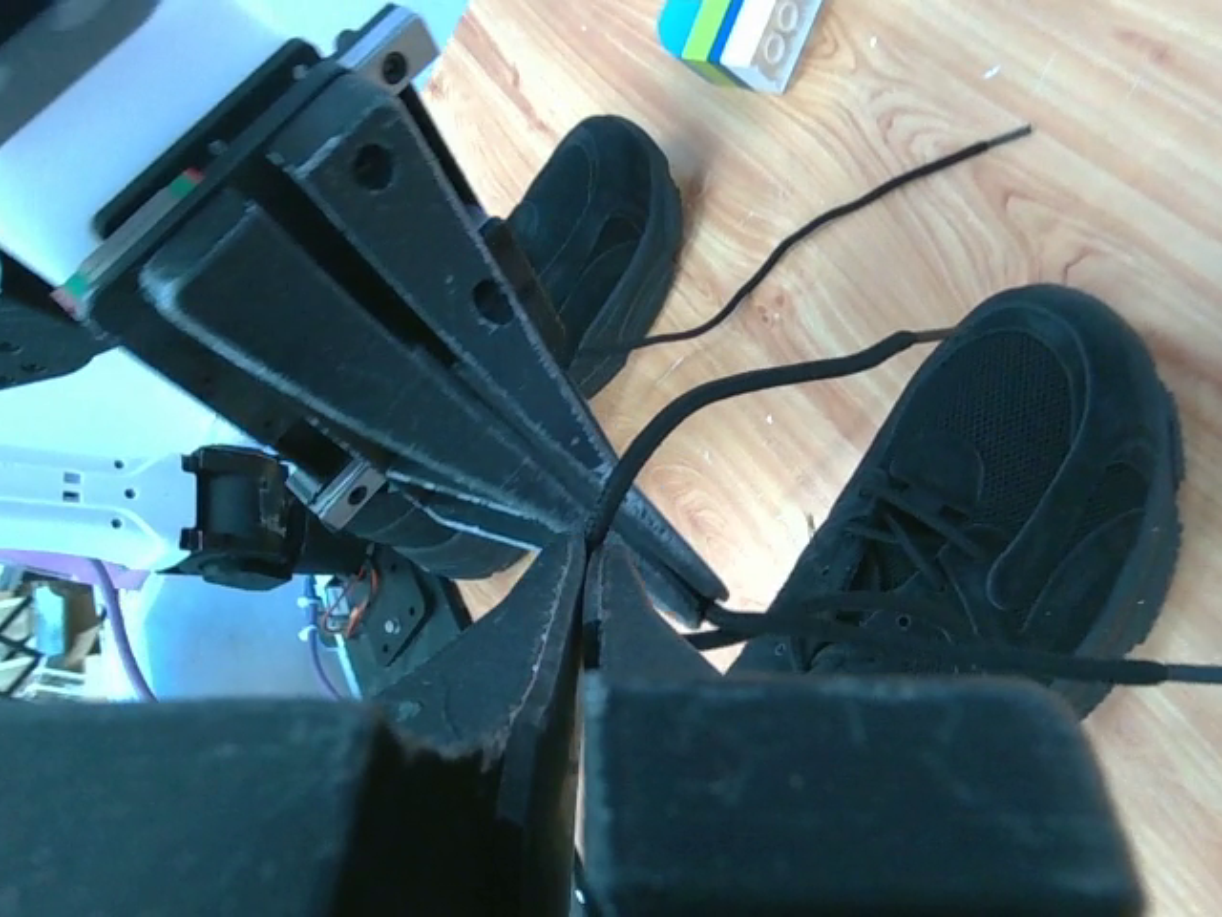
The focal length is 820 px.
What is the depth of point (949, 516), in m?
0.257
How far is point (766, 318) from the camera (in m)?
0.404
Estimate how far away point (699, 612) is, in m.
0.175
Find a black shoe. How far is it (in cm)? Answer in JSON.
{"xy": [592, 220], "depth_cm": 41.5}
